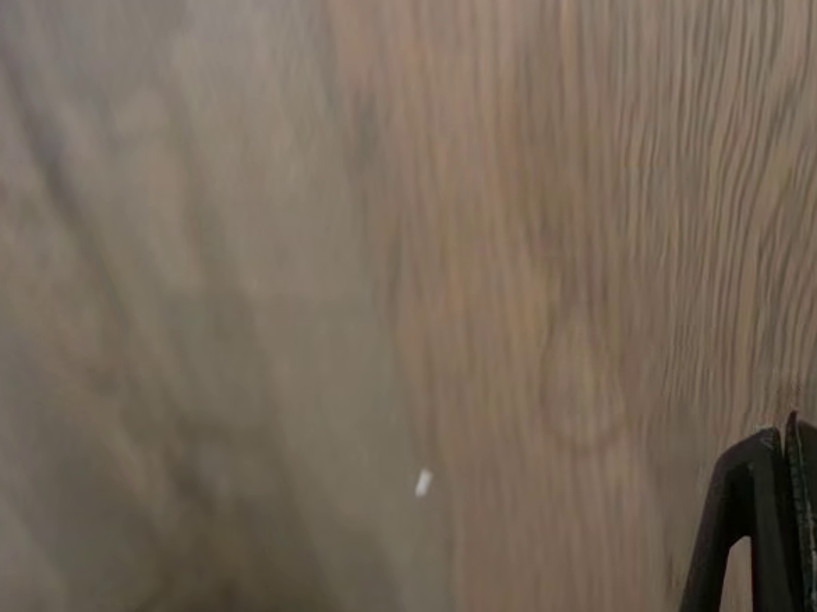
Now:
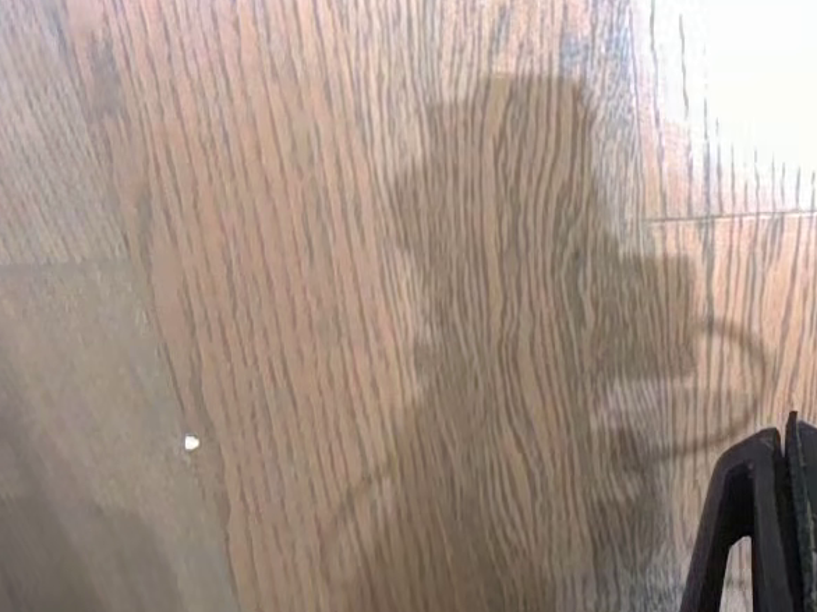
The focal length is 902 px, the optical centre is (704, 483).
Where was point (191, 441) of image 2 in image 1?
[424, 480]
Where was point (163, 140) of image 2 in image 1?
[417, 197]
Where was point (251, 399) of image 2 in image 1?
[482, 452]
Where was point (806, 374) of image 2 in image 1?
out of view
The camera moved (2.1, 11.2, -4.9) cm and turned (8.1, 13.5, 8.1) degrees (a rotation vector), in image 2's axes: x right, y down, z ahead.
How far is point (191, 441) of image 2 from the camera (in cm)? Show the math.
Match in image 1: (424, 480)
Lens distortion: small
Corrected for the turn = (424, 480) rotated by (-8.1, -13.5, -8.1) degrees = (174, 676)
Disparity in y = 676 - 441 = 235 px
Pixels from centre = 676 - 483 = 193 px
Depth = (focal length * move down - pixels from centre * move ahead) / disparity = (902 * 11.2 - 193 * (-4.9)) / 235 = (10102.4 - (-945.7)) / 235 = 11048.1 / 235 = 47.0 cm
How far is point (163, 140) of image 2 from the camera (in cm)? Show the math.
Match in image 1: (417, 197)
Lens distortion: small
Corrected for the turn = (417, 197) rotated by (-8.1, -13.5, -8.1) degrees = (140, 370)
Disparity in y = 370 - 140 = 230 px
Pixels from centre = 370 - 483 = -113 px
Depth = (focal length * move down - pixels from centre * move ahead) / disparity = (902 * 11.2 - (-113) * (-4.9)) / 230 = (10102.4 - 553.7) / 230 = 9548.7 / 230 = 41.5 cm
